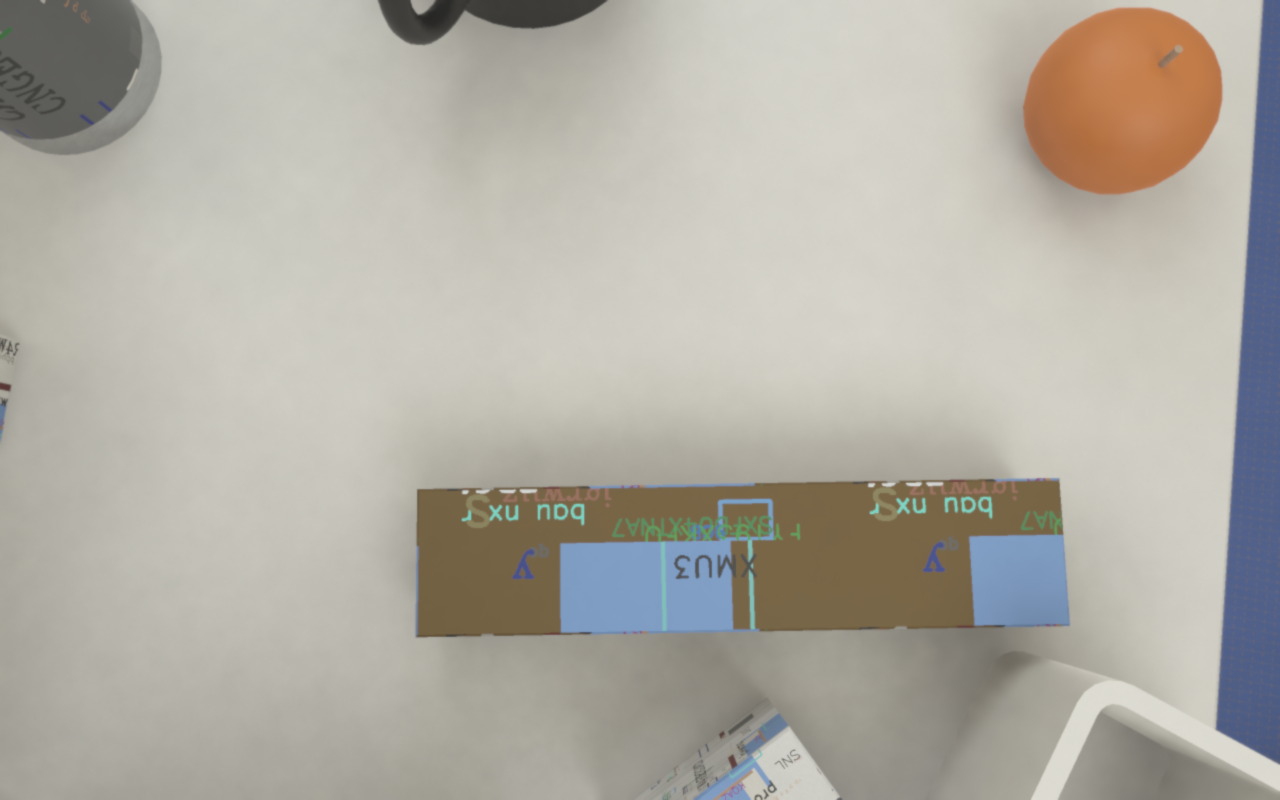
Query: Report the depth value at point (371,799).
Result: 0.342 meters
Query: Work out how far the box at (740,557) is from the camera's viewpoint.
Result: 0.316 meters
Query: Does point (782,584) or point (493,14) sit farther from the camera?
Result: point (493,14)
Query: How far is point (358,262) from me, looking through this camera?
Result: 0.367 meters
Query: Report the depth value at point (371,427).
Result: 0.359 meters
